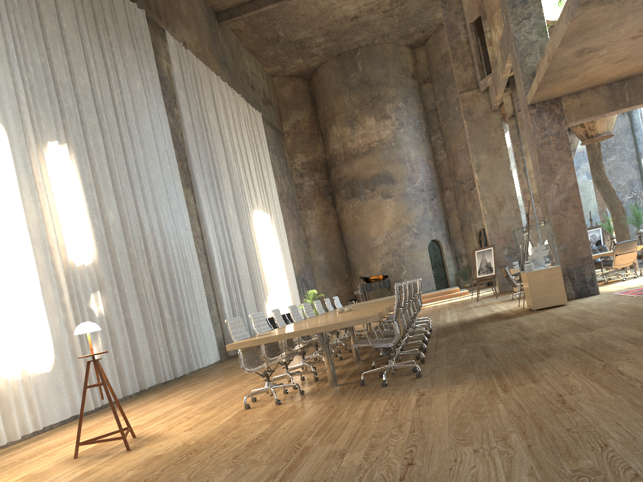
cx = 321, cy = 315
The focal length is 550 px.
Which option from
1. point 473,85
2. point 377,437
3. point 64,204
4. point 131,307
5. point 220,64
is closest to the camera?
point 377,437

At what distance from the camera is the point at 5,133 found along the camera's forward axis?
26.0ft

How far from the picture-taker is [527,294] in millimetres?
10341

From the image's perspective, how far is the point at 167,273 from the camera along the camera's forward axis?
38.9ft

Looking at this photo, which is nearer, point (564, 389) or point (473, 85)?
point (564, 389)

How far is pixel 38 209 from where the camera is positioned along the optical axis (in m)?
8.32

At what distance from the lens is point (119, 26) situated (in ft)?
39.3

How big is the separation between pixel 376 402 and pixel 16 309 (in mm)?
5383

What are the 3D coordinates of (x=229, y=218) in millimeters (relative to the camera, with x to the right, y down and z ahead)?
(-2680, -2842, 16079)

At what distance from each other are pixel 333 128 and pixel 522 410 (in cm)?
2361

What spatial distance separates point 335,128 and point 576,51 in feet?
59.0

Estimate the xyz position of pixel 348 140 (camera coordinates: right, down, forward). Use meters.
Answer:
(1.24, -7.93, 24.96)

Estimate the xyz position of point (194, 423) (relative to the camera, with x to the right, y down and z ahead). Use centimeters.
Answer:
(-137, 116, 593)

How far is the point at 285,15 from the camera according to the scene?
802 inches

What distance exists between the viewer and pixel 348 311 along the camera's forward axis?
8.07 metres

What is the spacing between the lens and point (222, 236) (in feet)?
49.7

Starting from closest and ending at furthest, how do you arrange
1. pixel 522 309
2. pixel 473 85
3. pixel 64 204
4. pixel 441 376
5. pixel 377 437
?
1. pixel 377 437
2. pixel 441 376
3. pixel 64 204
4. pixel 522 309
5. pixel 473 85

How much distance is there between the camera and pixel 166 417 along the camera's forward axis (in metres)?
6.80

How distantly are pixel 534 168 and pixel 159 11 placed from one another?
1052cm

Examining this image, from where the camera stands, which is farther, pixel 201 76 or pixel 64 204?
pixel 201 76

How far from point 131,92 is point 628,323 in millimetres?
10519

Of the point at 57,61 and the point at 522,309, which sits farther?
the point at 522,309

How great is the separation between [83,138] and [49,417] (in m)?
5.02
